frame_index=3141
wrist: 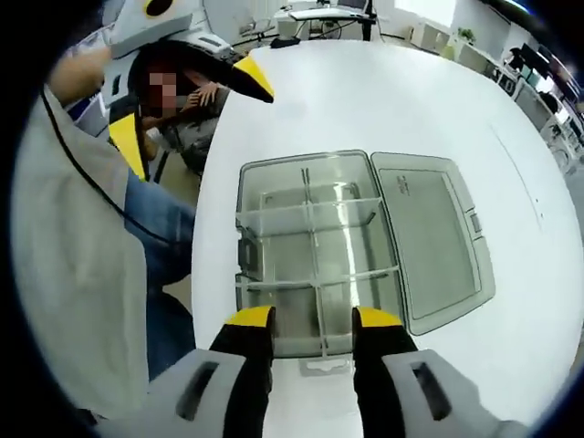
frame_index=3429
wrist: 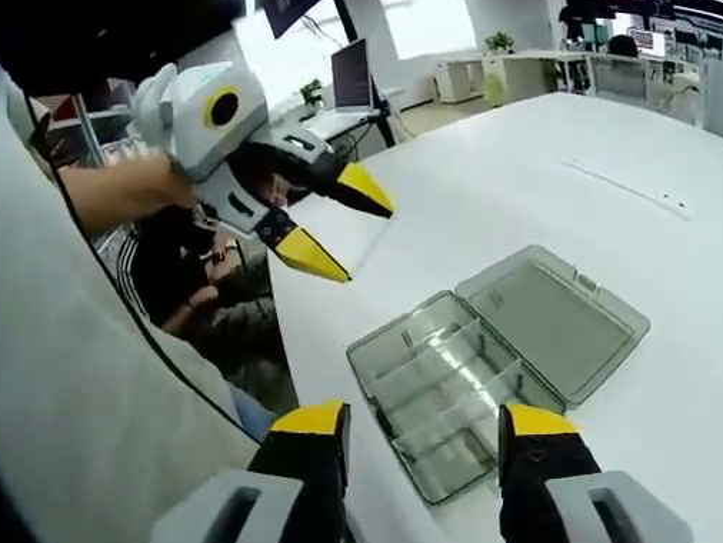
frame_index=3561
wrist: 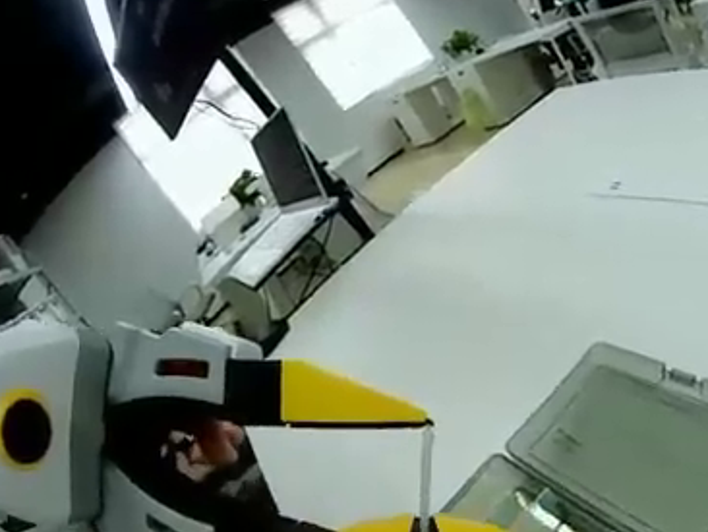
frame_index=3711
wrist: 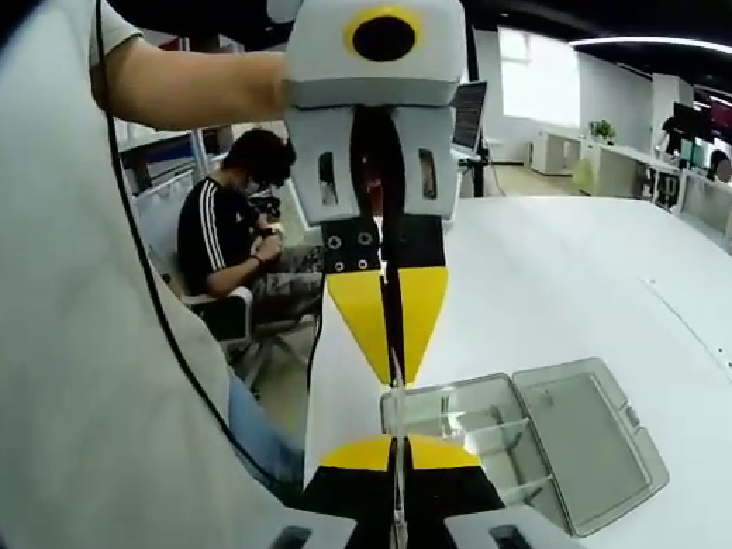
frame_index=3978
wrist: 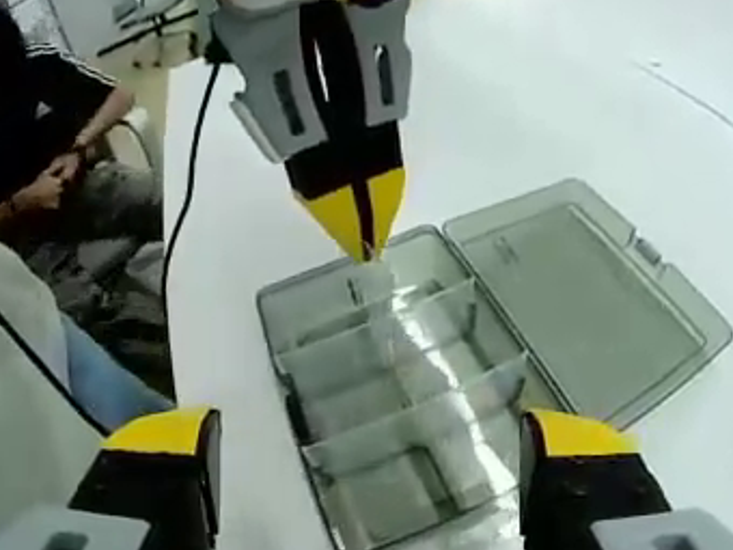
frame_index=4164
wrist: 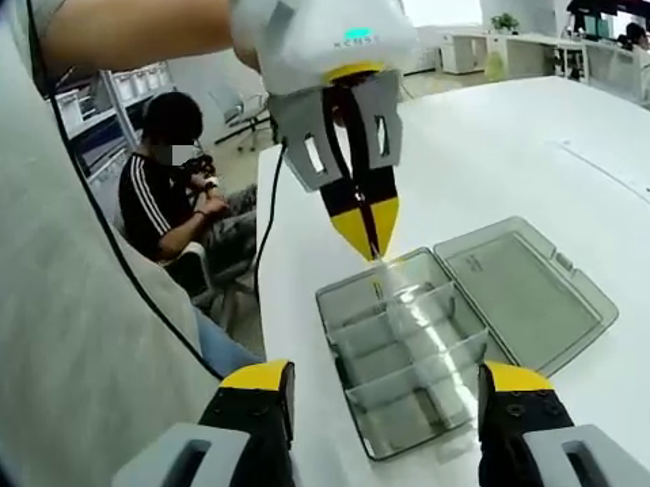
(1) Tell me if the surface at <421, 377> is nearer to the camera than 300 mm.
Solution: Yes
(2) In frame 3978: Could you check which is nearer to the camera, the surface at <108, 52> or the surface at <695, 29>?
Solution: The surface at <695, 29>
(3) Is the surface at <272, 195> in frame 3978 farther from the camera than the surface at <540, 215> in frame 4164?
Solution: Yes
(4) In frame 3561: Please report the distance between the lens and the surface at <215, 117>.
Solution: Roughly 4021 mm
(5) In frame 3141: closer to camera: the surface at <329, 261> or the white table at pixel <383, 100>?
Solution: The surface at <329, 261>
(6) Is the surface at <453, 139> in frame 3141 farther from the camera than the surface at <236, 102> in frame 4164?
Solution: No
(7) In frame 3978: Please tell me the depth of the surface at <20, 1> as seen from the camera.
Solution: Roughly 2286 mm
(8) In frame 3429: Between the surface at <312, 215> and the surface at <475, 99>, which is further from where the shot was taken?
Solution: The surface at <475, 99>
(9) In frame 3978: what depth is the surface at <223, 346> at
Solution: Roughly 300 mm
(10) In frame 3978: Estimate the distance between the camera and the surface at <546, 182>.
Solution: Roughly 349 mm
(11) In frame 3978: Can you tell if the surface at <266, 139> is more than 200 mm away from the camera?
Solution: No
